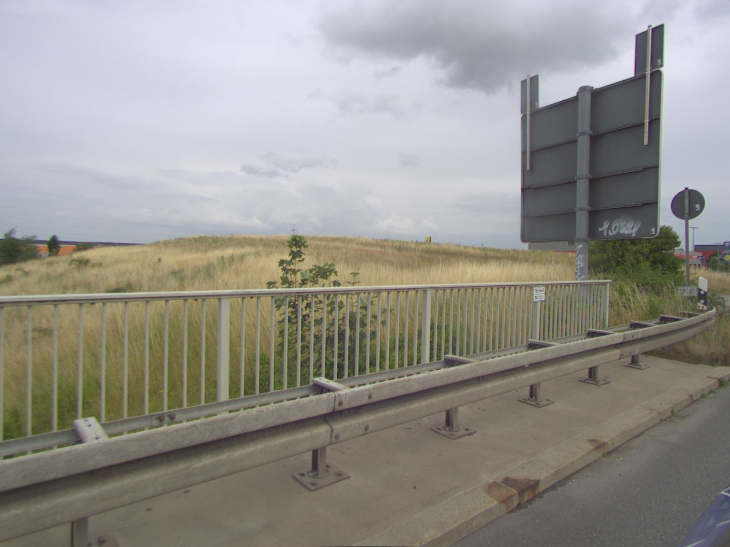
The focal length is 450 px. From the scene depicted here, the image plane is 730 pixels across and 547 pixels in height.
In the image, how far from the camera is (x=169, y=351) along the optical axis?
13.8m

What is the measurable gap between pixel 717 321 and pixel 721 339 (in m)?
1.83

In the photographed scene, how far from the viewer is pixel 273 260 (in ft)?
76.6

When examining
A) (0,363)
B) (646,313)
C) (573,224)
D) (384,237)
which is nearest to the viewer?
(646,313)

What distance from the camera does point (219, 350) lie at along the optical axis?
453 inches

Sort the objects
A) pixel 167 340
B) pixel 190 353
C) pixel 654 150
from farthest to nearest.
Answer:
pixel 167 340
pixel 190 353
pixel 654 150

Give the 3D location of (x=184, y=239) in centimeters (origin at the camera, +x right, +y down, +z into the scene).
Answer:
(-2341, -421, 5901)

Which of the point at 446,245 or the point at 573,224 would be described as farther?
the point at 446,245

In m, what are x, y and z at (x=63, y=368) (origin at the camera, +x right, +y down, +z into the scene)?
(-10.16, 3.07, 15.43)

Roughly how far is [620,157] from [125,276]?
2874 cm

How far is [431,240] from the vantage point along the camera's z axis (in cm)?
5609

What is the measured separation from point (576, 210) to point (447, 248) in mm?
33823

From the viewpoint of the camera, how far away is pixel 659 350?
278 inches

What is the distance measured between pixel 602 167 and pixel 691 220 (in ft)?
7.76

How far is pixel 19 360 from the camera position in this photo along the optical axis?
16.4 metres

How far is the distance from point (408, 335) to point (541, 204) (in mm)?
5723

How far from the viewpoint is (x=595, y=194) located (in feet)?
35.7

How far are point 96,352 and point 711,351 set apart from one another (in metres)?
16.2

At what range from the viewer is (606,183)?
10.6 meters

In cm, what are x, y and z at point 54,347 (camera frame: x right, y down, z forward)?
(-1148, 263, 1694)

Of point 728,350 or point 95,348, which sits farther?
point 95,348

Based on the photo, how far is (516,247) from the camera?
44.9 m

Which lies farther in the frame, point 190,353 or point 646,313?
point 190,353
